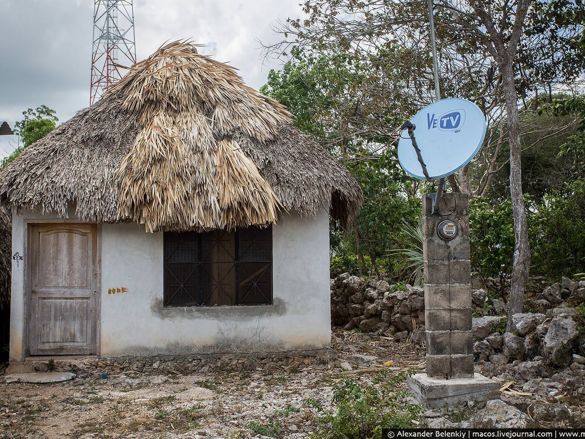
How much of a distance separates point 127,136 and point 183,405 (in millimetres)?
3869

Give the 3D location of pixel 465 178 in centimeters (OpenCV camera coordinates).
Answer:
(437, -104, 1274)

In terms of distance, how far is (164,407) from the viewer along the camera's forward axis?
5.20m

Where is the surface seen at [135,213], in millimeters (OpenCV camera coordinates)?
(-2028, -83, 6507)

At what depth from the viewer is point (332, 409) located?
4.91 m

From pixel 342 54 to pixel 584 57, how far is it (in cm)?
411

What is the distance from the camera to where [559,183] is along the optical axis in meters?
14.0

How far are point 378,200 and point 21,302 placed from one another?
6943mm

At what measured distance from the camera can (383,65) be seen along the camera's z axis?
9.17m

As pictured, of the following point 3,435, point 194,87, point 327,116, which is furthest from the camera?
point 327,116

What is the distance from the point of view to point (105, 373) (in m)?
6.64

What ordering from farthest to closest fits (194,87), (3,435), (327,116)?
(327,116), (194,87), (3,435)

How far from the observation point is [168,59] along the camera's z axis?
25.8 ft

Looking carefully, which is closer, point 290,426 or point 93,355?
point 290,426

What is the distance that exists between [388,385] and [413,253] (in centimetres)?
455

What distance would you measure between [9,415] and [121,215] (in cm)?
256

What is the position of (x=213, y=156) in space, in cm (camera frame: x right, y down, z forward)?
(-108, -86, 689)

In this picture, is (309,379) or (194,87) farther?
(194,87)

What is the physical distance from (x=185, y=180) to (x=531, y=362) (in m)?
4.74

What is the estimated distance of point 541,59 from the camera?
28.7 feet

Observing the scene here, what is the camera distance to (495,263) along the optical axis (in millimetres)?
8727

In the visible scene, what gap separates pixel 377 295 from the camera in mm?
9414

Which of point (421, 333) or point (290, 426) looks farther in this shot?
point (421, 333)
